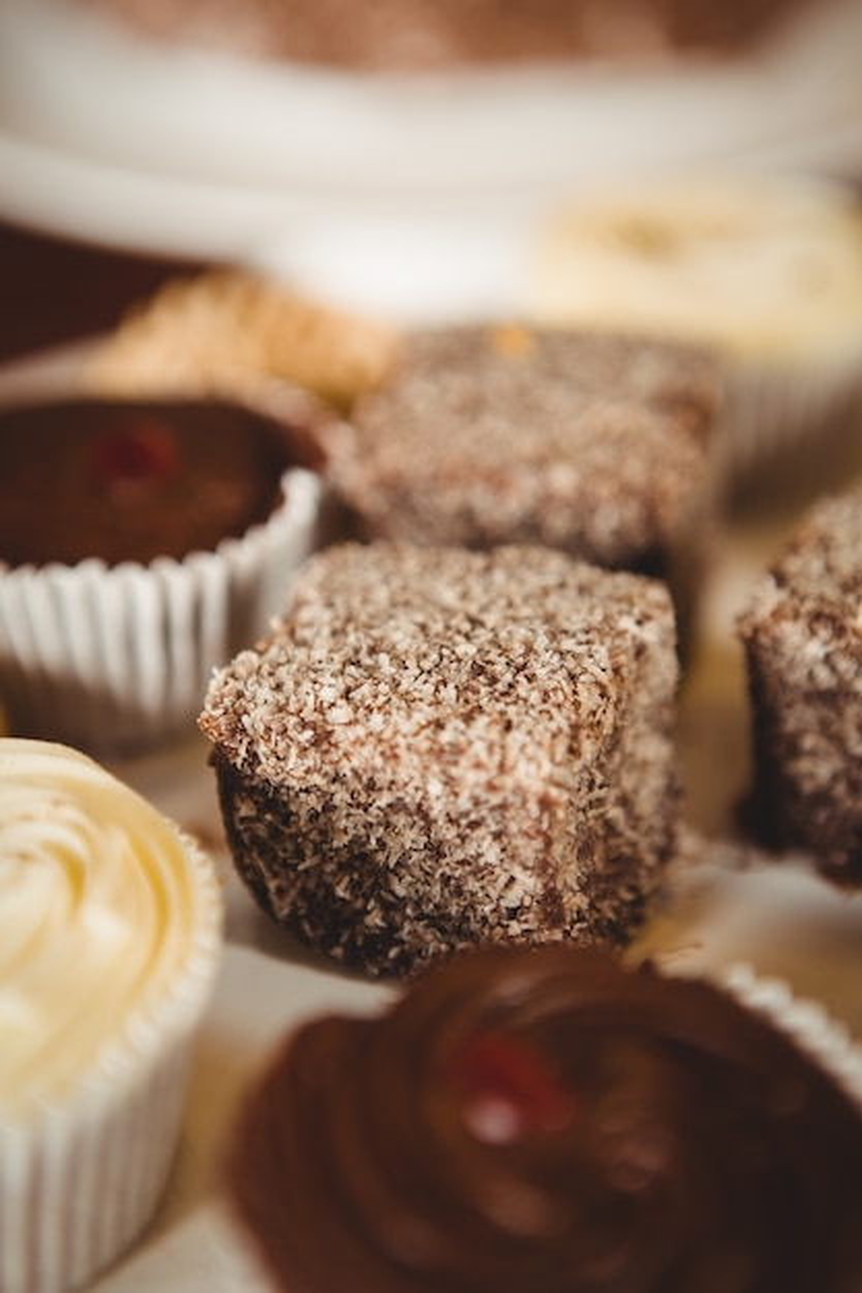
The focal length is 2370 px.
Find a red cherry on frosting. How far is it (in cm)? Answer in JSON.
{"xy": [507, 1089], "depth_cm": 23.1}
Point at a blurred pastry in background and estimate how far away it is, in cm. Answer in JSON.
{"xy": [538, 449], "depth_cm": 32.0}
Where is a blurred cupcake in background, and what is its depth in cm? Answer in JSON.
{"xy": [240, 343], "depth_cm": 38.2}
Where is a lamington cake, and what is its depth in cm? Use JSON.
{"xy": [451, 750], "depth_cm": 26.2}
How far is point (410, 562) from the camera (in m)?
0.30
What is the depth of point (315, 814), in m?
0.27
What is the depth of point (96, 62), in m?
0.44
